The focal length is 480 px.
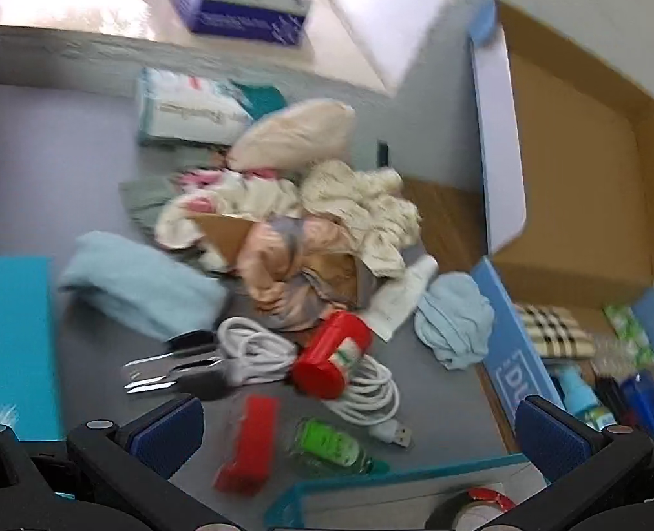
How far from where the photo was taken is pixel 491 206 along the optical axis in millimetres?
404

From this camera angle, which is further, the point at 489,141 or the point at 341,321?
the point at 489,141

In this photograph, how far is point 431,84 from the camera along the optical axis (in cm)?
49.0

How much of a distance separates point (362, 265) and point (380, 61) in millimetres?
337

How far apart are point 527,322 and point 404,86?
0.277 m

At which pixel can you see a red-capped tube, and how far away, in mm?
[331,353], 239 mm

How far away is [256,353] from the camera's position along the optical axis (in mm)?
261

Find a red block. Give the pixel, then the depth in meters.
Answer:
[251, 445], 0.207 meters

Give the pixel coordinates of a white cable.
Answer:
(366, 389)

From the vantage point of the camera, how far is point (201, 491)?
0.212m

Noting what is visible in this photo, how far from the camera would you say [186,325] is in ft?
0.805

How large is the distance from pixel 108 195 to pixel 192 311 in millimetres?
131

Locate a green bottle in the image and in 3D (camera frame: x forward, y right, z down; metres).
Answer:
(328, 440), at (0.241, 0.000, 0.091)

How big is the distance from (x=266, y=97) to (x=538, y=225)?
29.2cm

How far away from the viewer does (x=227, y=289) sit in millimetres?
300

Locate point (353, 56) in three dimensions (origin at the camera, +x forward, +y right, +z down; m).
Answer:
(0.549, 0.029, -0.253)

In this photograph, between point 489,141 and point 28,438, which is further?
point 489,141

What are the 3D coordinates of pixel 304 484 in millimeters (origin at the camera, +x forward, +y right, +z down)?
(183, -10, 89)

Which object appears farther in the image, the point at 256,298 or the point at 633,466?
the point at 256,298

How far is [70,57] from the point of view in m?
0.382

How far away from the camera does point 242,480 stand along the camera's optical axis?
20.2cm
